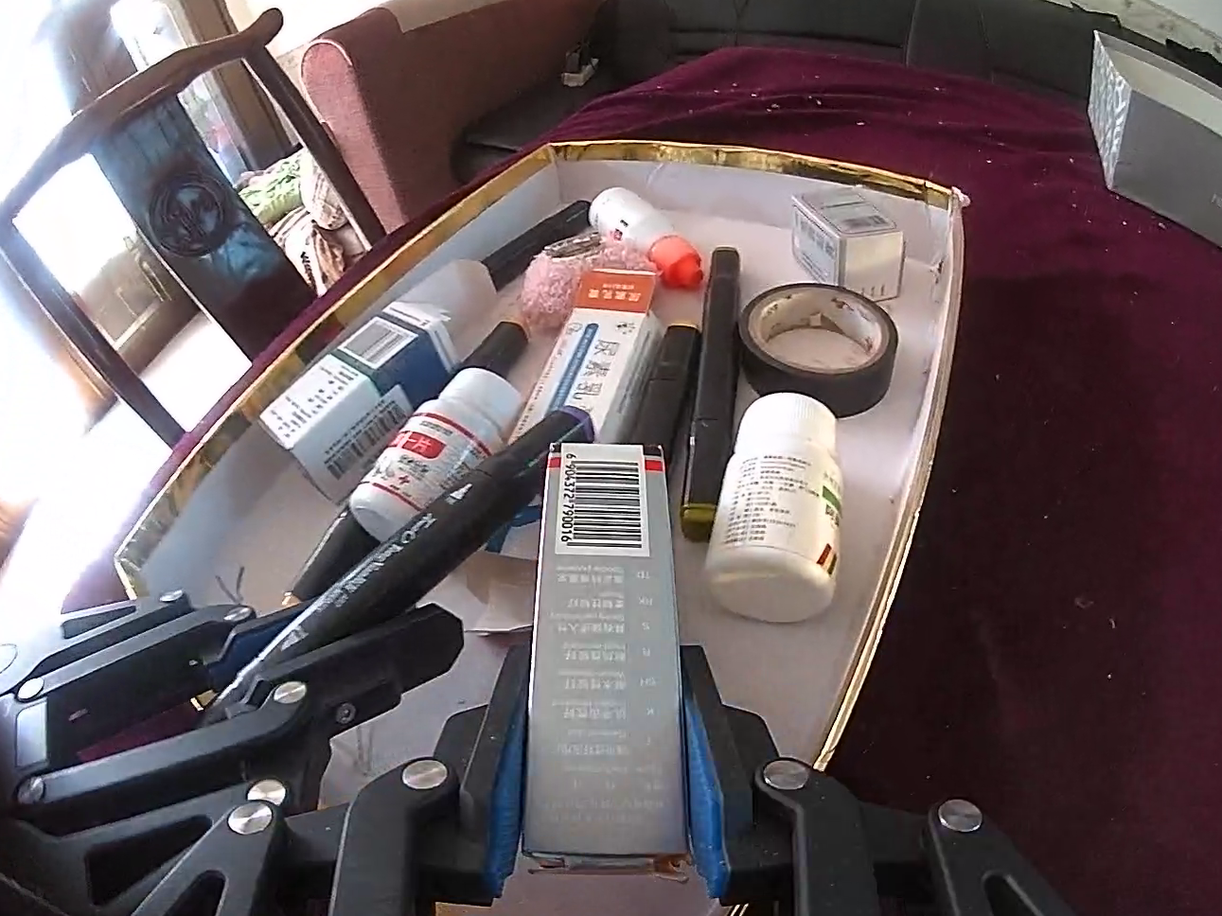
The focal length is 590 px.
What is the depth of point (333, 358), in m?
0.205
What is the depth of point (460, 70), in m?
1.038
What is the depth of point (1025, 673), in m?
0.127
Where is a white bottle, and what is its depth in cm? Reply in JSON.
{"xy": [770, 566], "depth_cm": 13.2}
